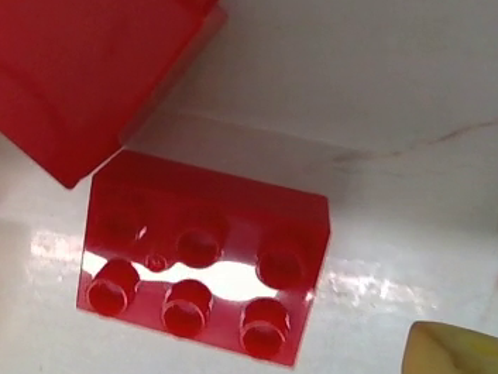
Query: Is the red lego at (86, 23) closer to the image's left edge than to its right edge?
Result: yes
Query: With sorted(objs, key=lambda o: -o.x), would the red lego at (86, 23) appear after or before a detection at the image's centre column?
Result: after
